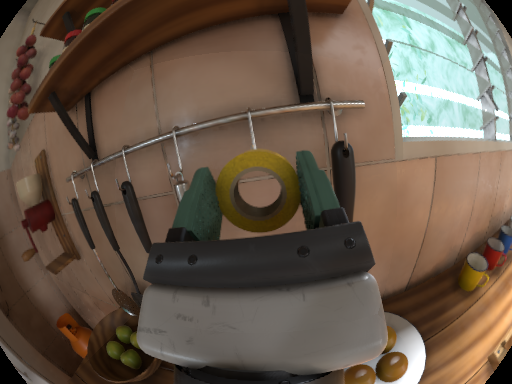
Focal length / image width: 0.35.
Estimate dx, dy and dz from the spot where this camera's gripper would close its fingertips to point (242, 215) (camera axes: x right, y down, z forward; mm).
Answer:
(-10, 27, 2)

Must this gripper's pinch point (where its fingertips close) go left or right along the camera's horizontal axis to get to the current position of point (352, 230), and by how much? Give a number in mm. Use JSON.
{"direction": "right", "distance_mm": 37}

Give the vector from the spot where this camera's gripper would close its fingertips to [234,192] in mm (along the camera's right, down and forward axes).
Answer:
(-16, 10, 0)

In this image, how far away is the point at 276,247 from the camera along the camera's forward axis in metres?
0.063

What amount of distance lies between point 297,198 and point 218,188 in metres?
0.057

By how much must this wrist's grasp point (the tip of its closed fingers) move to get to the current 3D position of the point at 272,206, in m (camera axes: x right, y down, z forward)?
(0.013, 0.021, 0.011)

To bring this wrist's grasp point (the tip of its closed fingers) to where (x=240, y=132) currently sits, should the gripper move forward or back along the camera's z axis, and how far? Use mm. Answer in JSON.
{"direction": "forward", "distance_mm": 114}

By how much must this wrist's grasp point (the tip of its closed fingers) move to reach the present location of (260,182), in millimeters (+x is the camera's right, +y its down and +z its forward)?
(7, -4, 135)

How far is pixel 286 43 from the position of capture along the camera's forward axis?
0.650 feet

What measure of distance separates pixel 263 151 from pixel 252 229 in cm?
5.9

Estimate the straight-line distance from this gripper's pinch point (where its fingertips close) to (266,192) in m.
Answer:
0.140

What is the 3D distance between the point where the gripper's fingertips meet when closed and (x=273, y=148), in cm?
13.1

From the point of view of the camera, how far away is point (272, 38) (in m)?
0.197

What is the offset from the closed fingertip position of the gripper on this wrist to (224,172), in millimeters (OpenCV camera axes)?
(-22, -4, -7)

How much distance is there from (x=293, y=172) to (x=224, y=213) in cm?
5.9

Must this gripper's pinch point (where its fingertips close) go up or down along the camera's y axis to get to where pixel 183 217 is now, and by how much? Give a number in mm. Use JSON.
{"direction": "down", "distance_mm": 23}

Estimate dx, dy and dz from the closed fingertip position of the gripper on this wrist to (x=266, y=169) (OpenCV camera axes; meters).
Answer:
(0.007, -0.006, -0.010)

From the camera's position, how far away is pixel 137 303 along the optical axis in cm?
30.2

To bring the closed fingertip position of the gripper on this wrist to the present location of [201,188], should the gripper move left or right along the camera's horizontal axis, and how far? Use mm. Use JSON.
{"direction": "left", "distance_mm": 33}

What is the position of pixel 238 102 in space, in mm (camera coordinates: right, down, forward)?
(-25, -127, 232)
